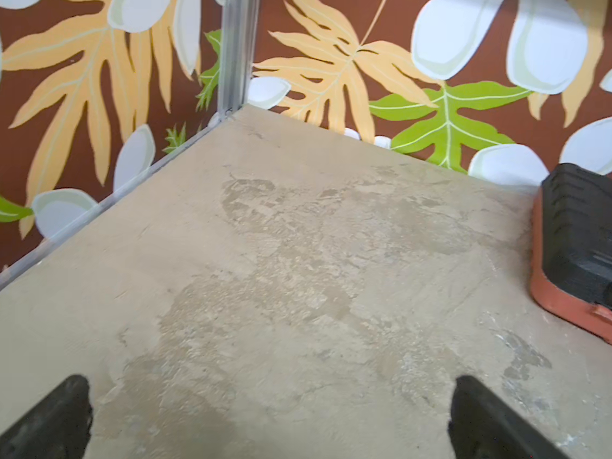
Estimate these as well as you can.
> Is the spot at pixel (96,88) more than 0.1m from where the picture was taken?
Yes.
